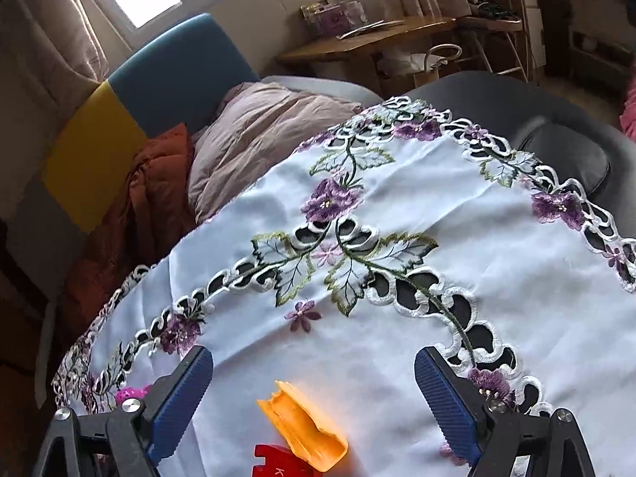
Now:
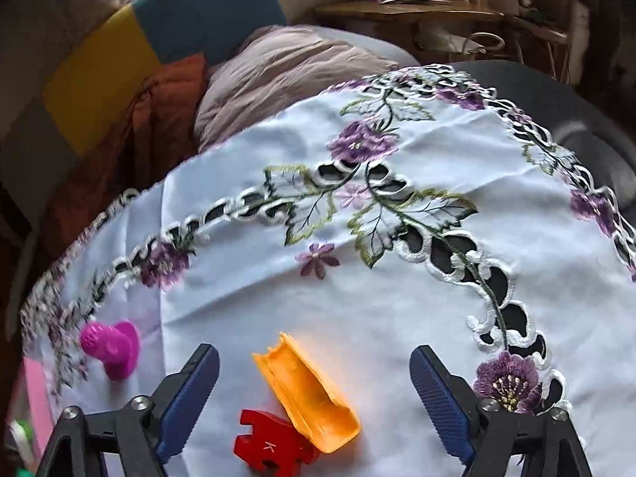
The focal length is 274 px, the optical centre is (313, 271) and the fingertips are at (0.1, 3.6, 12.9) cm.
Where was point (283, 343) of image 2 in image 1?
[281, 389]
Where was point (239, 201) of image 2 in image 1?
[234, 271]
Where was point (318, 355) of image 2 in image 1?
[310, 395]
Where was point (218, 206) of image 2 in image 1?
[217, 277]
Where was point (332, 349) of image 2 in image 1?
[321, 389]
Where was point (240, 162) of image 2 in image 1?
[231, 234]
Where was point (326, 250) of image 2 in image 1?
[308, 307]
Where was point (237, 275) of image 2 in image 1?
[241, 337]
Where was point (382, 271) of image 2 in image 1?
[357, 318]
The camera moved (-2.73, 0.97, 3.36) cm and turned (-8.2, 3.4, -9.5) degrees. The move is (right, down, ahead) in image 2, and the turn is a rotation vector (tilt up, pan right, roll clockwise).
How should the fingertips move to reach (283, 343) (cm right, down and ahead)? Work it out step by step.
Match in image 1: (281, 389)
Lens distortion: too large to triangulate
Depth ≈ 14.1 cm
Right of the camera = (x − centre x) × depth / focal length = (283 − 313) × 14.1 / 274 = -1.5 cm
Down from the camera = (y − centre y) × depth / focal length = (343 − 271) × 14.1 / 274 = 3.7 cm
Offset = (right, down, depth) − fingertips = (-1.5, 3.7, 14.1) − (0.1, 3.6, 12.9) = (-1.6, 0.1, 1.2) cm
Between the fingers? maybe
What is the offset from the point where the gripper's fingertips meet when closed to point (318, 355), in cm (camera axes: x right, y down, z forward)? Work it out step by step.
Match in image 1: (310, 395)
Lens distortion: small
Without the rotation = (310, 395) rotated by (8.2, -3.4, 9.5) degrees = (278, 348)
Parallax in x = 278 − 318 = -40 px
Pixels from centre = 278 − 313 = -35 px
Depth = (focal length × move right − pixels from centre × move ahead) / parallax = (274 × (-2.73) − (-35) × 3.36) / (-40) = (-748.02 − (-117.6)) / (-40) = -630.42 / (-40) = 15.8 cm
Right of the camera ≈ 0.3 cm
Down from the camera ≈ 5.0 cm
Offset = (right, down, depth) − fingertips = (0.3, 5.0, 15.8) − (0.1, 3.6, 12.9) = (0.2, 1.4, 2.9) cm
Between the fingers? no
